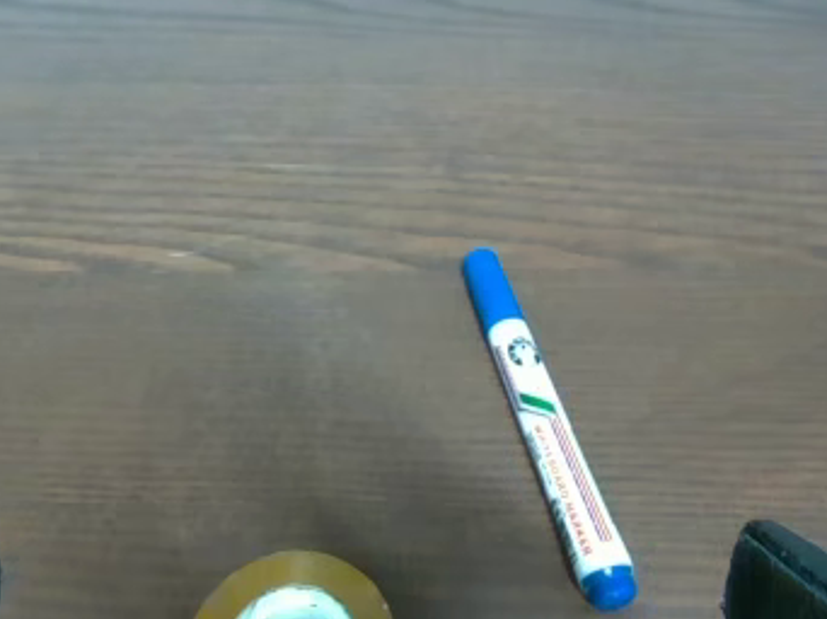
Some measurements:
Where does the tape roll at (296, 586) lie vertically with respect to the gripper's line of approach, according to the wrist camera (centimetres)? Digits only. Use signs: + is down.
+9.8
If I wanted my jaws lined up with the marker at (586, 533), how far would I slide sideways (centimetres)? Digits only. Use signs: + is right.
+6.9
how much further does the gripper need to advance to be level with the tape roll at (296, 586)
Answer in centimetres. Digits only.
8.6
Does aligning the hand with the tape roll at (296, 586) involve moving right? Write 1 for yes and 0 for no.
0
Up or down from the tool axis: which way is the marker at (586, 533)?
down
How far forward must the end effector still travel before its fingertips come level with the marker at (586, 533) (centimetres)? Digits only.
10.3
